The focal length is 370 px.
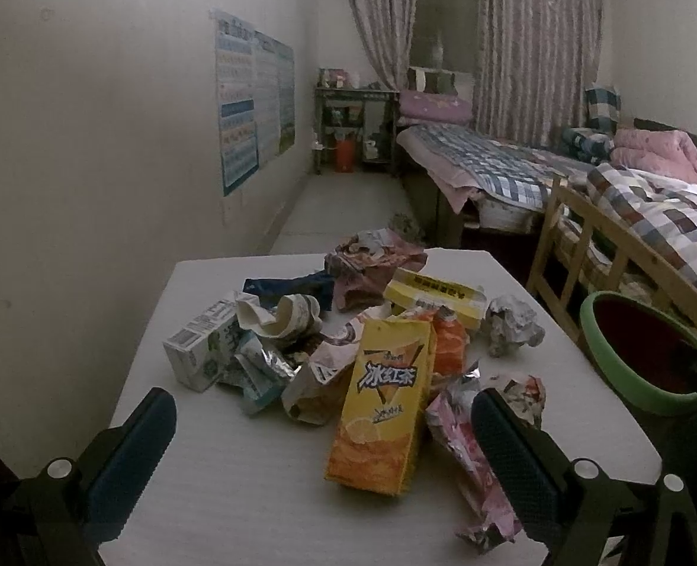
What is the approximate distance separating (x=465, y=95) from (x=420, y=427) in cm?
335.2

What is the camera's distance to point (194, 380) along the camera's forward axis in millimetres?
318

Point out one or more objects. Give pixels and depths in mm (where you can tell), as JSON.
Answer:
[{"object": "white table", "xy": [266, 533], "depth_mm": 212}, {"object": "flattened yellow box", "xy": [434, 296]}, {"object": "crumpled pinkish bag", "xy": [372, 263], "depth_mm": 452}, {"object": "white milk carton", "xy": [201, 346], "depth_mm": 316}, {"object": "yellow iced tea carton", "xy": [381, 414], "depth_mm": 247}, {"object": "orange pouch", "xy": [449, 346], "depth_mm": 334}]

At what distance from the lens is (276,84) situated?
154.0 cm

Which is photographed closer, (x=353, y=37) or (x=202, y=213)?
(x=202, y=213)

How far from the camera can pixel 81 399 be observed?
444 millimetres

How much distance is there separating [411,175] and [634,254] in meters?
1.72

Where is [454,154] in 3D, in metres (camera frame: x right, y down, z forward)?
(0.426, -0.509, 1.348)

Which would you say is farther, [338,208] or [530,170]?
[338,208]

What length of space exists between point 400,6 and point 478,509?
341.4 centimetres

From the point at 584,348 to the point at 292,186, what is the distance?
1.94m

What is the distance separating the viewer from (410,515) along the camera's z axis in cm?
23.1

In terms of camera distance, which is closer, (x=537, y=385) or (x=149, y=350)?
(x=537, y=385)

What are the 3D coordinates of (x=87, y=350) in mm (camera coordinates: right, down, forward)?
(-418, 108, 469)

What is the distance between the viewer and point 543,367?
379 mm

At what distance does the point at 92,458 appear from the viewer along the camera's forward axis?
61 millimetres

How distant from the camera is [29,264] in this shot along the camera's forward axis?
1.126 ft

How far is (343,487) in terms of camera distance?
25.2 cm
